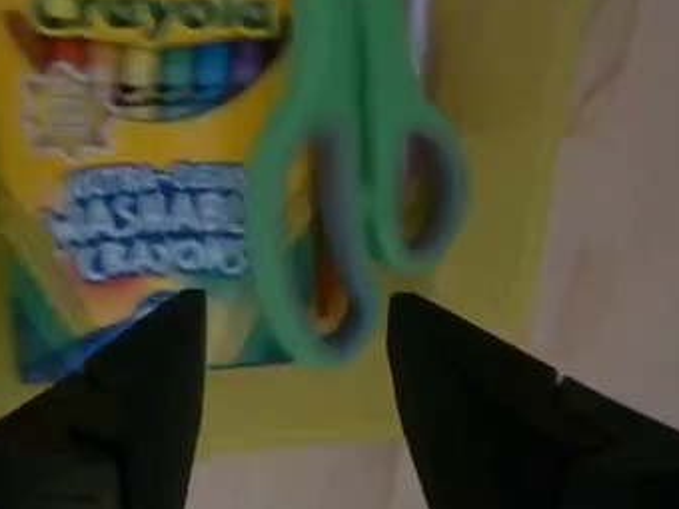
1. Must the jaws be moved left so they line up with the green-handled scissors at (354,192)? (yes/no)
No
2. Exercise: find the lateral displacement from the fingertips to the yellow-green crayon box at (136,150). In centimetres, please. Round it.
Left by 4 centimetres
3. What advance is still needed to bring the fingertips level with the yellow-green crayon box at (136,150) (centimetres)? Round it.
Roughly 4 centimetres
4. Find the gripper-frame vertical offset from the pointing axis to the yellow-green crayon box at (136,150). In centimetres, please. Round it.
Up by 2 centimetres
